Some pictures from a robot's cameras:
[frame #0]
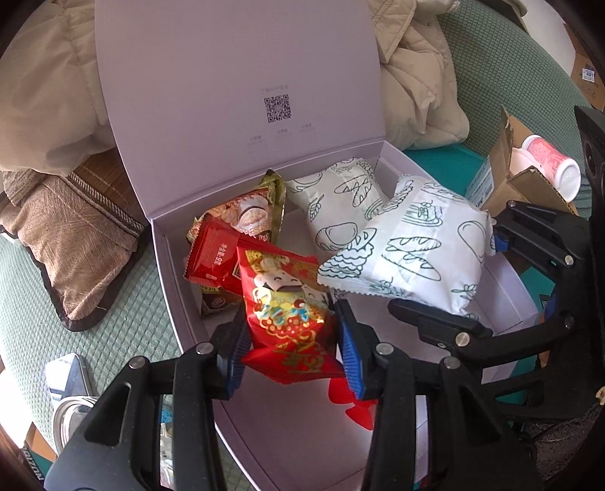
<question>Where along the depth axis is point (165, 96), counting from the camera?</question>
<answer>10.5cm</answer>
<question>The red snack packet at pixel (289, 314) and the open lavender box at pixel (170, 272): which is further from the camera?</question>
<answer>the open lavender box</answer>
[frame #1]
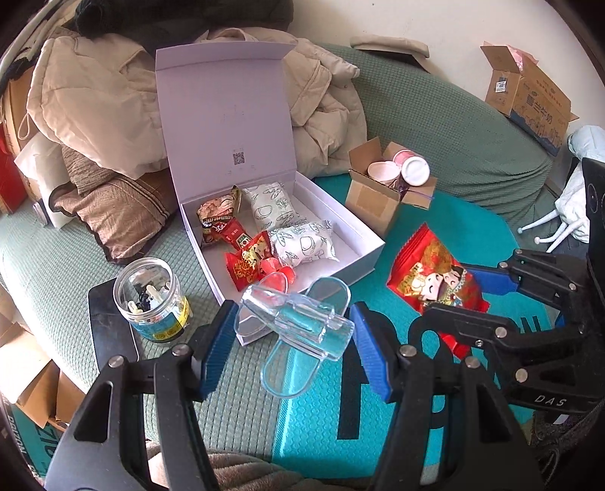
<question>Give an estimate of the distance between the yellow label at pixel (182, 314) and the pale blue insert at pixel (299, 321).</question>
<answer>18.4cm</answer>
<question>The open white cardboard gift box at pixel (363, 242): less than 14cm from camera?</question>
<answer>no</answer>
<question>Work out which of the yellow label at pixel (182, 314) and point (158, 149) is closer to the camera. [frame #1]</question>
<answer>the yellow label at pixel (182, 314)</answer>
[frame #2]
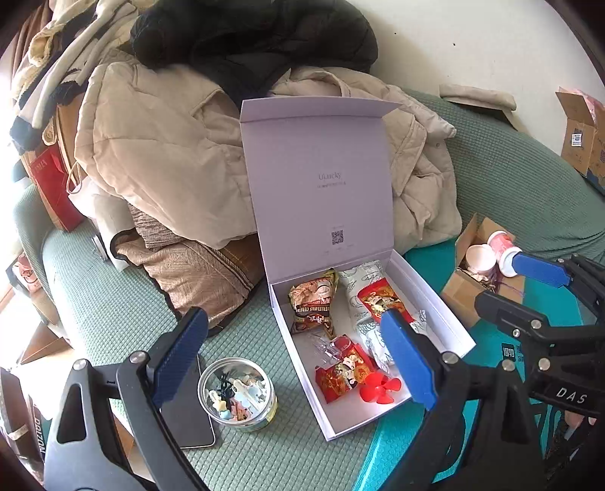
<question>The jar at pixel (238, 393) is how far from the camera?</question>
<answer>22.1cm</answer>
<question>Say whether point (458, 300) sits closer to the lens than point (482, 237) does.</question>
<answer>yes</answer>
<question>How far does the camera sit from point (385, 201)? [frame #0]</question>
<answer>16.6cm</answer>
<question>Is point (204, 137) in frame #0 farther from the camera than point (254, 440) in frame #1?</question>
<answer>no</answer>
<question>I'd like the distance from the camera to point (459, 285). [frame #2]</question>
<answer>27.1cm</answer>
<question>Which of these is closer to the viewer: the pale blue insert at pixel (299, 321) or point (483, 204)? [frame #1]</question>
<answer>the pale blue insert at pixel (299, 321)</answer>
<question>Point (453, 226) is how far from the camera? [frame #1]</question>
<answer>46.9cm</answer>
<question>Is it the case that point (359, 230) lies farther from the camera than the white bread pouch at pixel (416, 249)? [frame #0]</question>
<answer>yes</answer>
